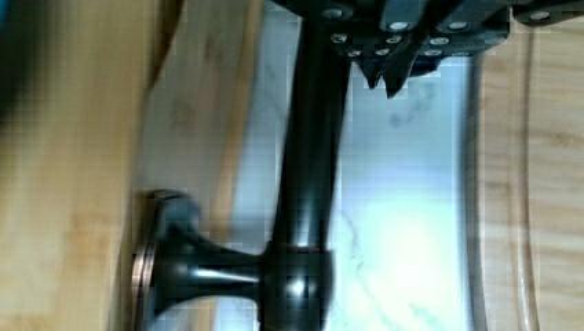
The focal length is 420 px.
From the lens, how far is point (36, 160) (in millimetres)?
161

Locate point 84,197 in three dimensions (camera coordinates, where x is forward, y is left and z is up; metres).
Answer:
(0.161, 0.081, -0.014)

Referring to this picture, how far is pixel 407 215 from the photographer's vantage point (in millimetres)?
351

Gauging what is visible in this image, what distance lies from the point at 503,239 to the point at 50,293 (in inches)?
12.55

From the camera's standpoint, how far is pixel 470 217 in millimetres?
348

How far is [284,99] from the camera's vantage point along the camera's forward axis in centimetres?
37.5

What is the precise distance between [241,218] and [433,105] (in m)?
0.19

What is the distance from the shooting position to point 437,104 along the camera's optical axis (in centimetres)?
36.3

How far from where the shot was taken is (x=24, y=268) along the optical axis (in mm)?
156

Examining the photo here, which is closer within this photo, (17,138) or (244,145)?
(17,138)

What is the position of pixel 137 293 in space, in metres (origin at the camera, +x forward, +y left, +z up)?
(0.176, 0.067, -0.054)

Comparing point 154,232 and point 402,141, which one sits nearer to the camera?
point 154,232

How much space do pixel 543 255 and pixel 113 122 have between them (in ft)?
1.09

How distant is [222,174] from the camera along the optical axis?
33.6 cm

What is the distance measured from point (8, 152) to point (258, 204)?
0.707 ft

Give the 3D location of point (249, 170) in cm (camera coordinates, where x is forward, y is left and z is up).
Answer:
(36.2, 4.1, -0.8)

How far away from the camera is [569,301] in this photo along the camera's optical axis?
1.095ft

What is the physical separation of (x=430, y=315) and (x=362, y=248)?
2.88 inches

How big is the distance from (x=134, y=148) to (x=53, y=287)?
0.190 feet

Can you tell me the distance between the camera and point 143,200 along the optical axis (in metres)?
0.18
